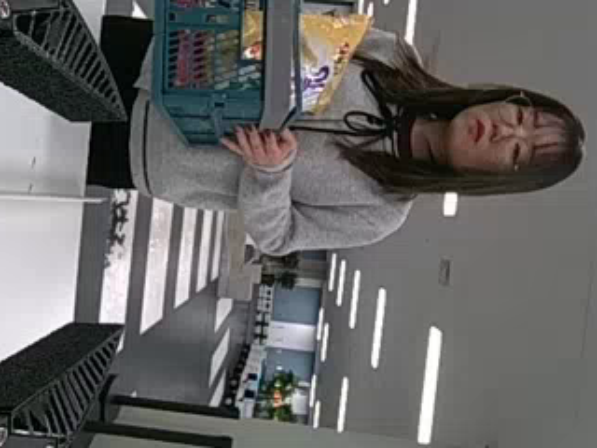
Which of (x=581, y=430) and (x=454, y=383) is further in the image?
(x=454, y=383)

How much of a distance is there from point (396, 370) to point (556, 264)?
11.235 ft

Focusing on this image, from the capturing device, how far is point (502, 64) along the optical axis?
3516mm

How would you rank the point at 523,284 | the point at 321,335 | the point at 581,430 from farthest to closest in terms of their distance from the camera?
the point at 321,335 → the point at 523,284 → the point at 581,430

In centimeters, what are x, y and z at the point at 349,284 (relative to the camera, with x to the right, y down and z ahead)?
(120.4, 145.5, 983.6)

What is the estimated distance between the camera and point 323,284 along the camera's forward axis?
51.466ft

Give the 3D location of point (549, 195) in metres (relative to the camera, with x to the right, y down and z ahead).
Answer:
(1.587, -0.184, 2.685)

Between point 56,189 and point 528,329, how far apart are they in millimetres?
2950

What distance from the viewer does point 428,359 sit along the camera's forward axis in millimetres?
4391

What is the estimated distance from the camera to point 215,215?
5.674 meters

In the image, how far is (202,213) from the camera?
15.904 feet

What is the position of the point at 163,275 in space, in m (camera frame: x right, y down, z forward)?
(-1.223, 0.464, 3.567)

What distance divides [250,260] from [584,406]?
8187 millimetres

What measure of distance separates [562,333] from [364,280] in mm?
5847

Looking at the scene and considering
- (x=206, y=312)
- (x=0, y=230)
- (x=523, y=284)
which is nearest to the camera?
(x=0, y=230)

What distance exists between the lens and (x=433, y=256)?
4.603m

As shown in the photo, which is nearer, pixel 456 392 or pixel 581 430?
pixel 581 430

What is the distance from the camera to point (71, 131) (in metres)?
0.588

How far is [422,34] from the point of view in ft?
19.646

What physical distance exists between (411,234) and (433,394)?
2.109 metres

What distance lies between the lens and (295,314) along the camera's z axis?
1568.2cm

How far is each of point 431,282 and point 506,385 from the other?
1.719m

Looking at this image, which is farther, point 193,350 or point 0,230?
point 193,350
